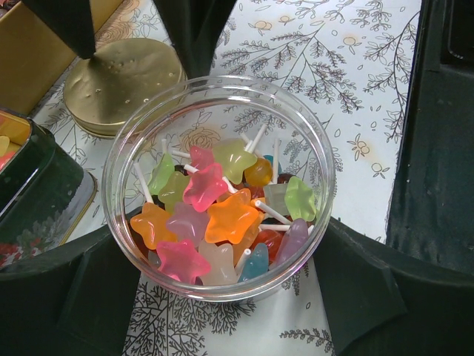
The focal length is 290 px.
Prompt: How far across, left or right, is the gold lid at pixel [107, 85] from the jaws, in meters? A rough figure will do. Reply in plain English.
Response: Laterally, the gold lid at pixel [107, 85] lies away from the gripper tips by 0.08 m left.

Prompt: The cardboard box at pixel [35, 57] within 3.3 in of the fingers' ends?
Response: no

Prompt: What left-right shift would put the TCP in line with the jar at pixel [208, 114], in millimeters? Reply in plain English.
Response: Seen from the wrist camera, the jar at pixel [208, 114] is offset from the fingertips by 14 mm left.

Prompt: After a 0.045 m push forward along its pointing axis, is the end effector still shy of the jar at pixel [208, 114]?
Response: yes

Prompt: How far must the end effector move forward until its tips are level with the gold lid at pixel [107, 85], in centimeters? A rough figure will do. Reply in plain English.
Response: Only counting the approach direction, the gold lid at pixel [107, 85] is forward of the fingertip plane by 9 cm.

